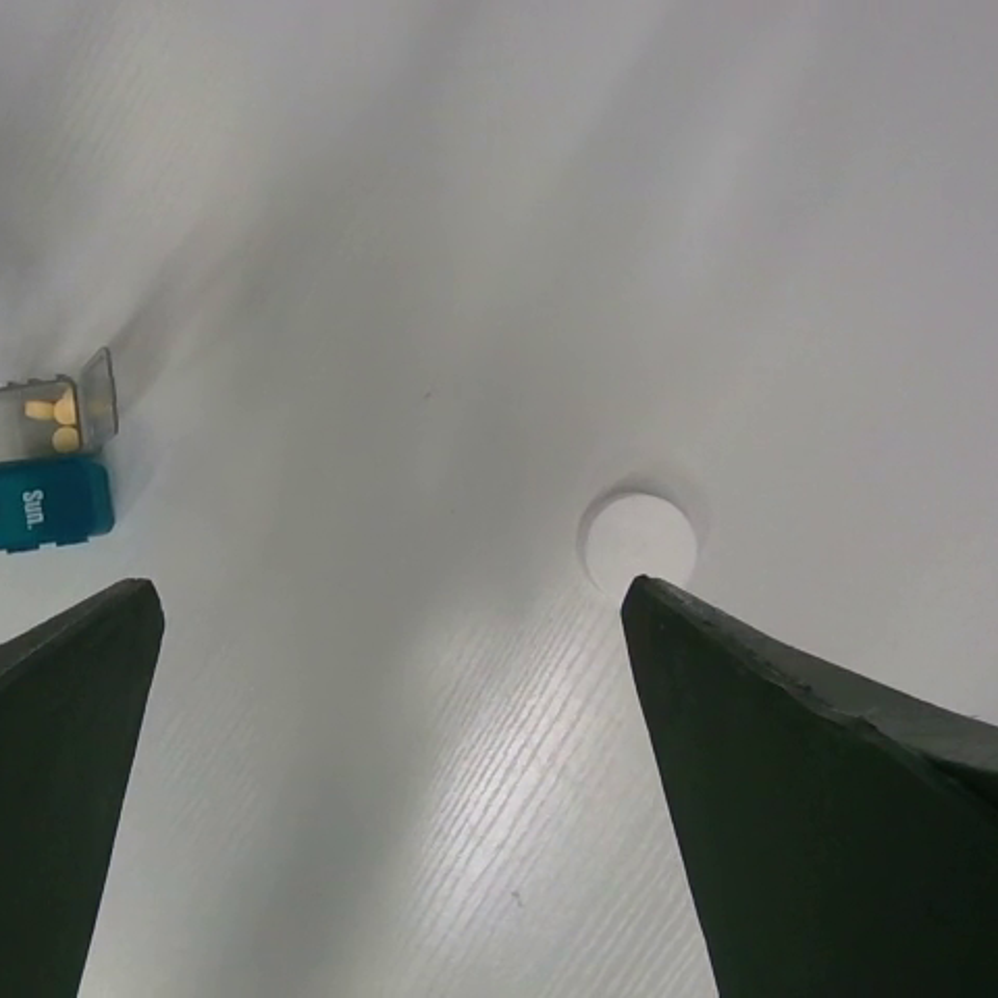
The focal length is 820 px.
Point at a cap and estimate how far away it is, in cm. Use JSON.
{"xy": [639, 539], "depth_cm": 28.5}
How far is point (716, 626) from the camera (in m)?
0.115
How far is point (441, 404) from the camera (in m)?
0.292
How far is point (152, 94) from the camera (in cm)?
29.9
